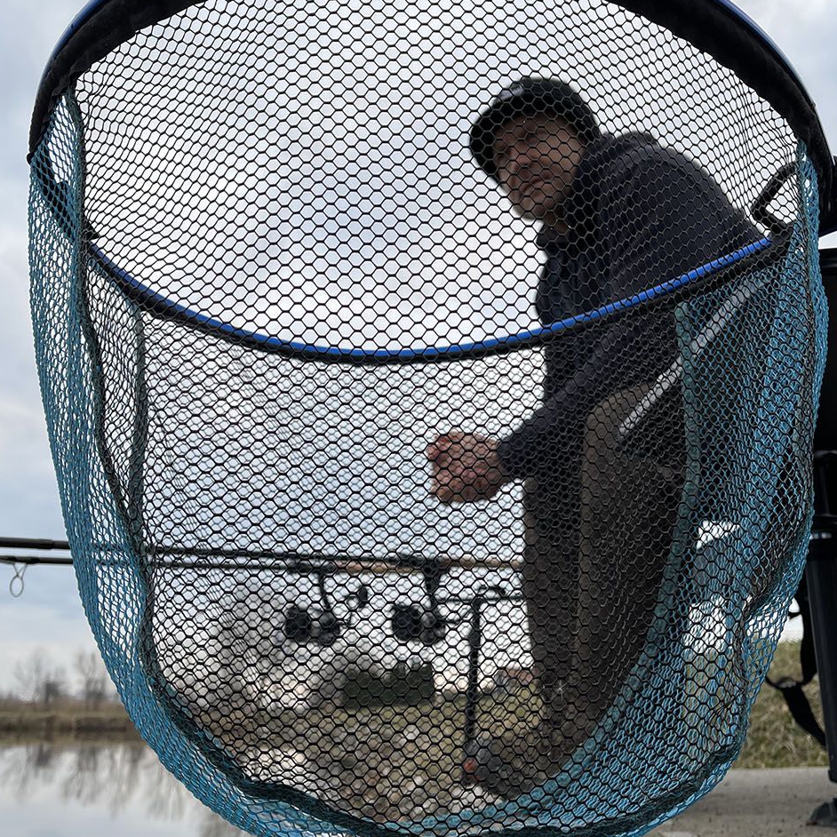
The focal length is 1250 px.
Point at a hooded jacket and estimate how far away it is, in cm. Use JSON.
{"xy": [605, 266], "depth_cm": 194.2}
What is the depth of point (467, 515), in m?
1.808
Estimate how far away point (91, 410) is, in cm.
204.8
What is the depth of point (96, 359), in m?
2.042
